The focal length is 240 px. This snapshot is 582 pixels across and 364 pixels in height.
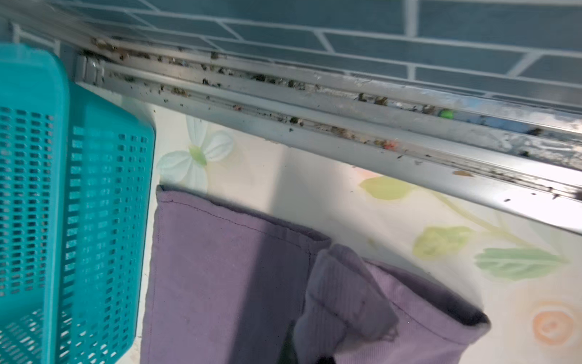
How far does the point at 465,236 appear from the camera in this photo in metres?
0.17

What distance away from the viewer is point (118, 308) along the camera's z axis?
0.975ft

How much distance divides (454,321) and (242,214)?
0.20 metres

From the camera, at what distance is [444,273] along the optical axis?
0.588 ft

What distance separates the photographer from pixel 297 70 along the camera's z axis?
0.918ft

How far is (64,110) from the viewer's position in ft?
0.66

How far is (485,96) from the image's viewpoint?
0.20 m

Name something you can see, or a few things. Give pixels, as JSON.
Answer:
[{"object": "hem", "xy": [347, 295]}]

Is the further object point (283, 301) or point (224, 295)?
point (224, 295)

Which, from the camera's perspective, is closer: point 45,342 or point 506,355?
point 506,355

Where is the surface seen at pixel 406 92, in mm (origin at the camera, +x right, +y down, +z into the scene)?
(112, -80, 234)

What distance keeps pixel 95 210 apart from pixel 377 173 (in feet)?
0.89

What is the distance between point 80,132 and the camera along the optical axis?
0.733ft

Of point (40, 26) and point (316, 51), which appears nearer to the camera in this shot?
point (316, 51)

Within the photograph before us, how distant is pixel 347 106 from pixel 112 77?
14.01 inches

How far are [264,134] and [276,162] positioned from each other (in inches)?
1.26

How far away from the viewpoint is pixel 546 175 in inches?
6.68

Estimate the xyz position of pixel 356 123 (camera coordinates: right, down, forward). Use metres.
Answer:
(0.061, -0.050, 0.225)
